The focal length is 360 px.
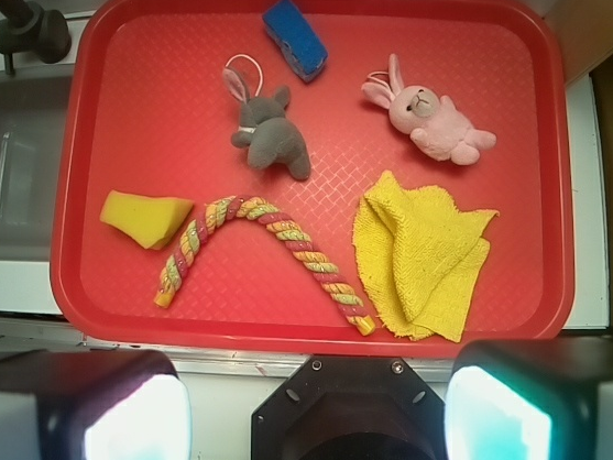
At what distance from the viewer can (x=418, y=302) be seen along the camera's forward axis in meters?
0.262

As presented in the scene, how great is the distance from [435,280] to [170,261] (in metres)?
0.200

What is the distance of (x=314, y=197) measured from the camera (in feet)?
0.963

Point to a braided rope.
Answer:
(295, 238)

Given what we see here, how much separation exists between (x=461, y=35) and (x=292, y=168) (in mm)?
191

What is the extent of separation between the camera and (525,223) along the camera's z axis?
289 millimetres

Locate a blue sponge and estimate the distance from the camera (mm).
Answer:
(295, 36), 291 mm

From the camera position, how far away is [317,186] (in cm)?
29.5

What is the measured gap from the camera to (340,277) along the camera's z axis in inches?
10.80

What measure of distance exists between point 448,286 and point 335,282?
0.284 ft

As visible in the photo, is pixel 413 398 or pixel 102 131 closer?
pixel 413 398

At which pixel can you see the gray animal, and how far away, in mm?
[267, 135], 255 mm

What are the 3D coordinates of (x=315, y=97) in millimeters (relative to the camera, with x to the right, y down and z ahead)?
(7, -110, 305)

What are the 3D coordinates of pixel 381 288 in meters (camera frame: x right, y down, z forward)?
(0.057, 0.045, 0.277)

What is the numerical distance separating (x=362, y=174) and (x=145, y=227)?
172 mm

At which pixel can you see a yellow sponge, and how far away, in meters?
(144, 216), 0.265 meters

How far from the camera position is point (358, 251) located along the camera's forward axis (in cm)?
28.4

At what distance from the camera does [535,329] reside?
270mm

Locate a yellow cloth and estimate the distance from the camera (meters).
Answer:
(422,254), 0.262 meters

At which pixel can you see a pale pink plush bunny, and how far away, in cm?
[429, 118], 27.0 cm

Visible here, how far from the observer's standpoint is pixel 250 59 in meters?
0.308
